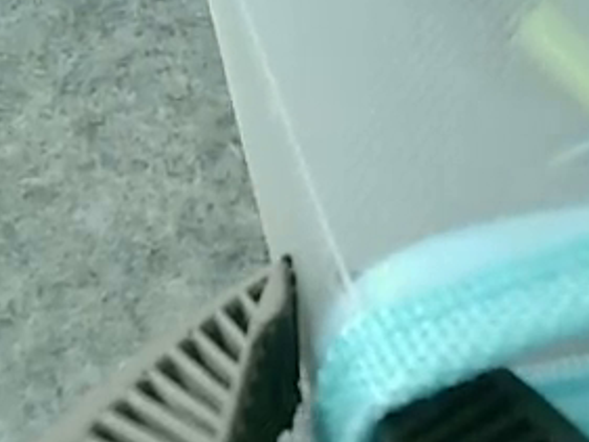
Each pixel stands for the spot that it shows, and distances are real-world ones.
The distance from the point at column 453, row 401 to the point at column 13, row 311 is 0.123 m.
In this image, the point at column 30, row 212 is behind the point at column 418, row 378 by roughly 0.107 m.
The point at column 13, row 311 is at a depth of 0.200 m.
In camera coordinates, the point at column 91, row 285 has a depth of 0.200 m.
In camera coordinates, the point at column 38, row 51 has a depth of 0.224 m.
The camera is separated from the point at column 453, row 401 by 0.101 m.
